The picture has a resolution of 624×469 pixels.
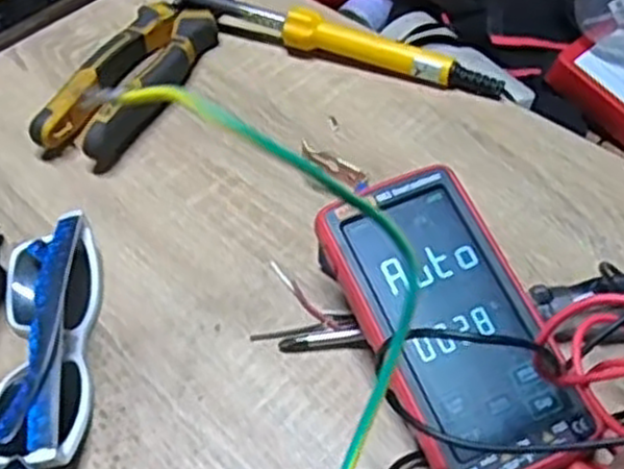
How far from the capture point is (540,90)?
3.258ft

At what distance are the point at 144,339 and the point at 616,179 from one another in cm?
27.8

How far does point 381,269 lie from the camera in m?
0.381

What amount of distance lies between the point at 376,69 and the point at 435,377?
0.253 metres

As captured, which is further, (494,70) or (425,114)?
(494,70)

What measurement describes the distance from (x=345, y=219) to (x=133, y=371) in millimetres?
131

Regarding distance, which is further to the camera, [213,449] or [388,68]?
[388,68]

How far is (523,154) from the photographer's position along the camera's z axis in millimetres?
491

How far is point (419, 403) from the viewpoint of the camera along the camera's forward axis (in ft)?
1.164

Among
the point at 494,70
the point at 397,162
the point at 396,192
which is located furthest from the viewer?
the point at 494,70

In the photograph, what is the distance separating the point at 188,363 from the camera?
413 mm

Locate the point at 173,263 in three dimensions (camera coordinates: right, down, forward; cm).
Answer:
(-7.7, 1.6, 45.5)

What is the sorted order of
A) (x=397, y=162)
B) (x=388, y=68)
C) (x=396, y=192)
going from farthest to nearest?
(x=388, y=68), (x=397, y=162), (x=396, y=192)

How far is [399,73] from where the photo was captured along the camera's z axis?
536 millimetres

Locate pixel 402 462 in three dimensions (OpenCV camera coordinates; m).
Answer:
(0.039, 0.099, 0.363)

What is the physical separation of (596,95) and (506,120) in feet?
1.532

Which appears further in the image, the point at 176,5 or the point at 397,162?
the point at 176,5

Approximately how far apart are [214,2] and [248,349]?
10.89 inches

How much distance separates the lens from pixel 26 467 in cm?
35.3

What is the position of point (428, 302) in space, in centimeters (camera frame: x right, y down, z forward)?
(5.3, 3.1, 37.9)

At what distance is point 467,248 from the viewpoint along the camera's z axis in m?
0.388

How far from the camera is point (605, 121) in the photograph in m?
0.934

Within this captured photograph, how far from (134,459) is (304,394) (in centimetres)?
8.4
